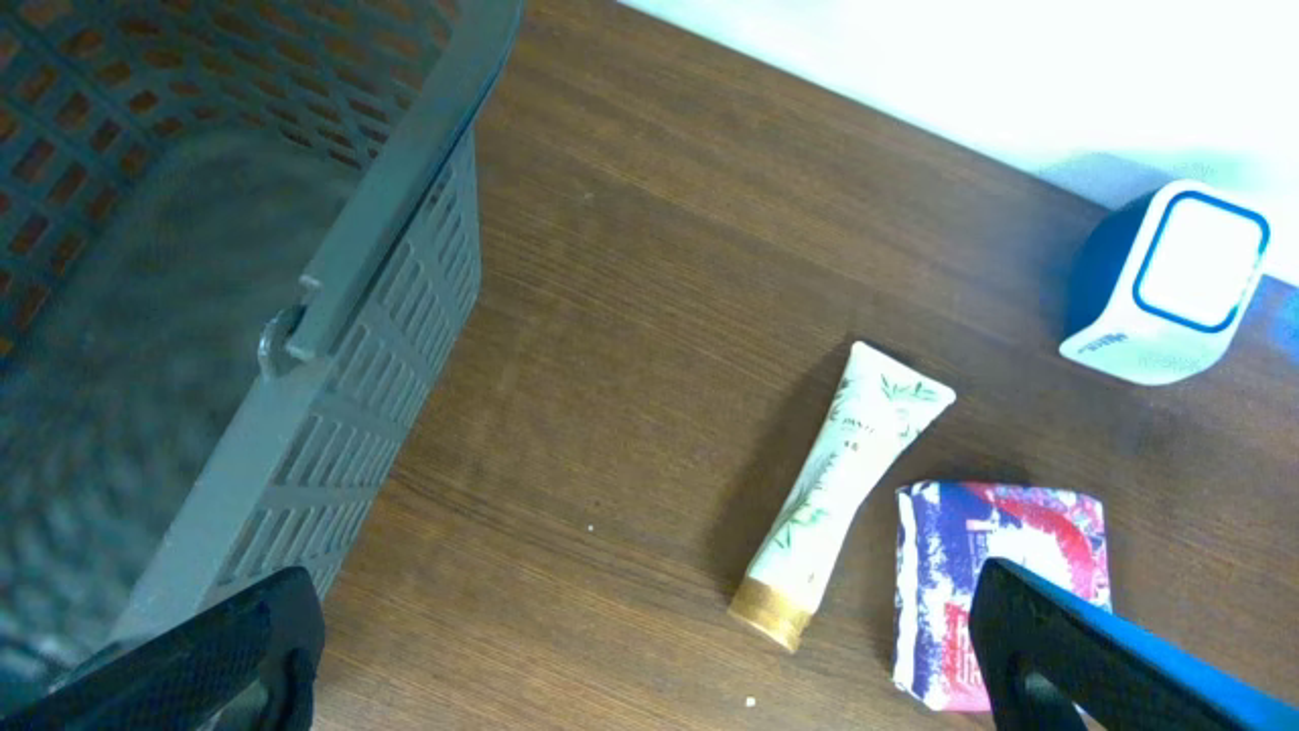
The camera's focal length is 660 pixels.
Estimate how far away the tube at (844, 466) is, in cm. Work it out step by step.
Actual span ≈ 20.8 cm
Endpoints: (747, 622), (907, 367)
Span in the image = √((907 − 747)² + (622 − 367)²) = 301 px
Depth = focal length × actual span ÷ span in the image = 660 × 20.8 ÷ 301 = 45.6 cm
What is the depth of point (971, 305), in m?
0.51
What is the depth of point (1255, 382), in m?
0.52
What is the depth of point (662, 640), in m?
0.43
